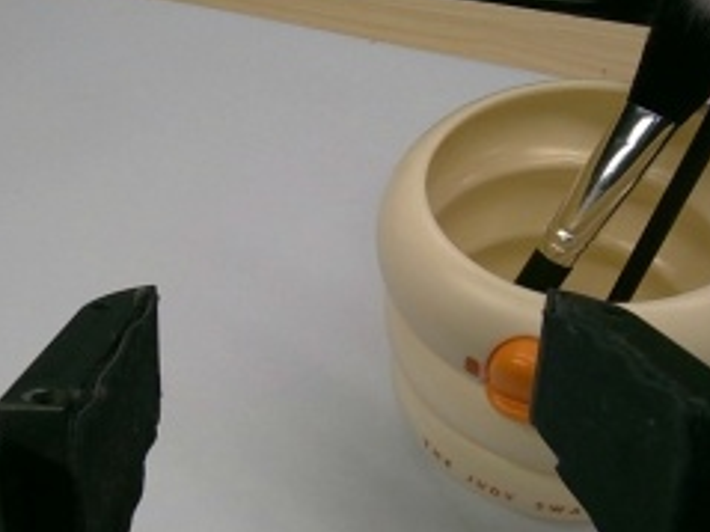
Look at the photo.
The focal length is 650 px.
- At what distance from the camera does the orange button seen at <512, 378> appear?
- 5.7 inches.
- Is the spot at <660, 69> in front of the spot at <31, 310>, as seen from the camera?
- Yes.
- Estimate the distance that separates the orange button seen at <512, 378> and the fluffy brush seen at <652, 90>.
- 3.3 inches.
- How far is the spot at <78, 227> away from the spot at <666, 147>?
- 10.4 inches.
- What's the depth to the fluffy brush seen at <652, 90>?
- 6.7 inches.
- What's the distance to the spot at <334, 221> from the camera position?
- 11.8 inches.
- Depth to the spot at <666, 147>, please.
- 7.5 inches.
